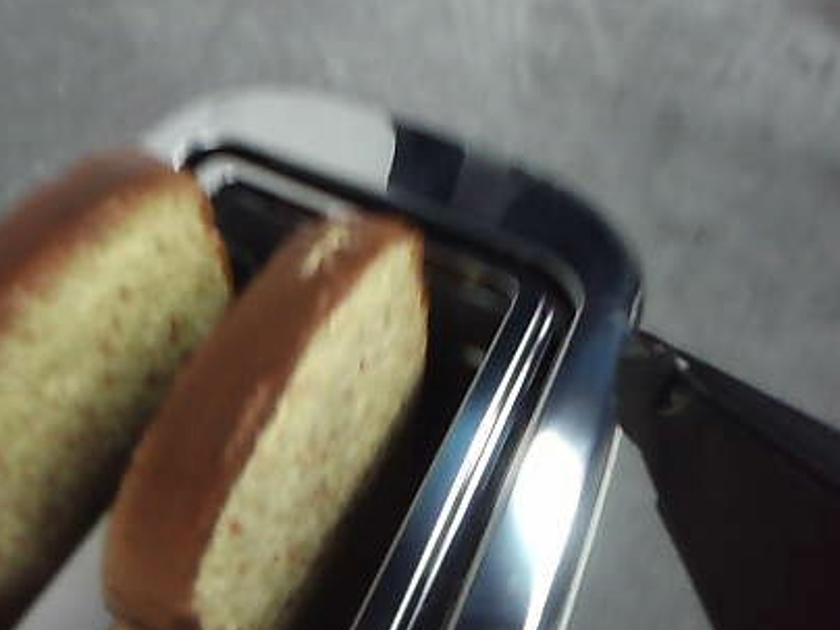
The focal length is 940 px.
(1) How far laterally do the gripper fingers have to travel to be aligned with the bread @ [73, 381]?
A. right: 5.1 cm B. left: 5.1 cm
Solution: B
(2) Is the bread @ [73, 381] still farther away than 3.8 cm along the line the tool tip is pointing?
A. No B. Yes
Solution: B
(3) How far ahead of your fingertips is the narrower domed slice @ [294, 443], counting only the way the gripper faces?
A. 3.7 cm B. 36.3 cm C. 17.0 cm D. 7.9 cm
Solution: A
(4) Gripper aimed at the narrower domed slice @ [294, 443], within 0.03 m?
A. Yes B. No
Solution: B
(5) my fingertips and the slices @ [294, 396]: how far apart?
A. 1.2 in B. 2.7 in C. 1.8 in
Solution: C
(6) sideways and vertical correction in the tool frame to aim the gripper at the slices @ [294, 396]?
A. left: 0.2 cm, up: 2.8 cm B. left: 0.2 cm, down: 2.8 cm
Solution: B
